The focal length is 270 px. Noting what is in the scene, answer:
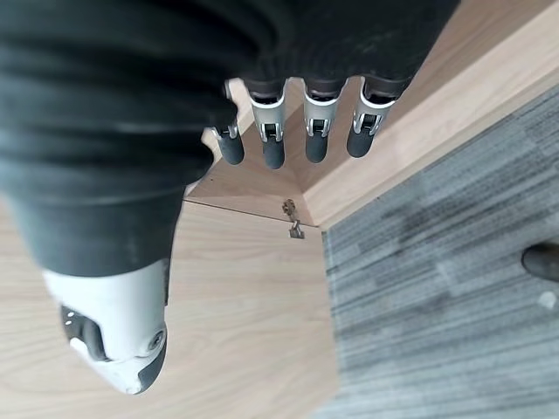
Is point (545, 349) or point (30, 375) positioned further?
point (545, 349)

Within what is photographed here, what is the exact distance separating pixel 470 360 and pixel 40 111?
726mm

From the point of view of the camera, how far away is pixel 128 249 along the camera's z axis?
5.6 centimetres

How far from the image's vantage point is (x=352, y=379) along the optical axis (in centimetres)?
69.8

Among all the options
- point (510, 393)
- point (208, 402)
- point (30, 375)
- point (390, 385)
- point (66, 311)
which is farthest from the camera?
point (390, 385)

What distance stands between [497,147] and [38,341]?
79.2 cm

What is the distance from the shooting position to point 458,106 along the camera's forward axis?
53.3cm

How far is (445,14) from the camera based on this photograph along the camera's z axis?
6.2 cm

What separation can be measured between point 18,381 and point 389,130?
0.73 m

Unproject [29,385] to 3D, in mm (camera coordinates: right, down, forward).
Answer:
(-242, 168, 279)

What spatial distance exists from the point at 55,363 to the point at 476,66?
0.80 meters

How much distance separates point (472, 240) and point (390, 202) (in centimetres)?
18.0

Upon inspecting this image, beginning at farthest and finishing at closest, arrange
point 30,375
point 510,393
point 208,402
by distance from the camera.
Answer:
point 510,393
point 208,402
point 30,375

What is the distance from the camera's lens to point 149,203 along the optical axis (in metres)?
0.06

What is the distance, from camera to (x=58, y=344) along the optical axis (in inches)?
11.98

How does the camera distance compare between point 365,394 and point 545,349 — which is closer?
point 545,349

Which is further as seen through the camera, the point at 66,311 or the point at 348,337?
the point at 348,337

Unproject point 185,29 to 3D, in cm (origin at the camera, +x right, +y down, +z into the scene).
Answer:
(-1.3, -3.1, 4.4)

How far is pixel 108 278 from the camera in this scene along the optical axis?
0.06 meters

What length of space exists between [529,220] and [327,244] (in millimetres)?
419

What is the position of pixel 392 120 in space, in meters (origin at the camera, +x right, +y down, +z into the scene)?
(0.283, -0.225, 0.612)

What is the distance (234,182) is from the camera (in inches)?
22.03

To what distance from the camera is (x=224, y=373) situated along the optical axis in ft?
1.47
